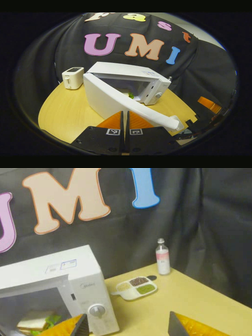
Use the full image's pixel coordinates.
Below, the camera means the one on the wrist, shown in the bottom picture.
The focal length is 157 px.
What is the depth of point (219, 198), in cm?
73.1
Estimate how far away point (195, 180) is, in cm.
79.0
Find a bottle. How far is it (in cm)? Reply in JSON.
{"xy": [162, 256], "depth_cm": 71.2}
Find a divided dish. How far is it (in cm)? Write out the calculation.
Location: (135, 287)
Opposite edges: (115, 295), (152, 282)
Size in the image = sqrt((152 - 115)^2 + (295 - 282)^2) = 39 px
Actual size ≈ 17.6 cm
Depth = focal length * actual size / size in the image = 157 * 17.6 / 39 = 70.9 cm
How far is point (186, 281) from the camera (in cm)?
65.6
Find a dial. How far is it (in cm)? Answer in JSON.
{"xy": [97, 310], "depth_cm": 37.0}
